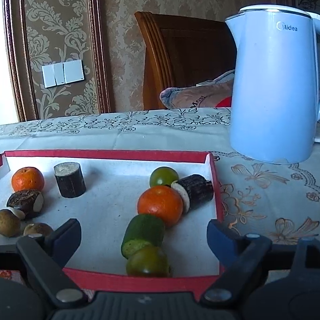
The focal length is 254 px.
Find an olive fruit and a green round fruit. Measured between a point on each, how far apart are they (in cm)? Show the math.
Olive fruit: at (148, 262), depth ~ 16.4 cm
Green round fruit: at (163, 177), depth ~ 27.1 cm
Difference across the image ~ 5.5 cm
Depth difference = 27.1 - 16.4 = 10.7 cm
Straight-line distance = sqrt(difference across the image**2 + depth difference**2) = sqrt(5.5**2 + 10.7**2) = 12.0 cm
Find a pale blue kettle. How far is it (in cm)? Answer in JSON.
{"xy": [275, 92], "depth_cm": 31.3}
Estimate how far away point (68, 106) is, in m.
1.008
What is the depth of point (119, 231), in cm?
23.7
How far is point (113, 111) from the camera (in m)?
1.204
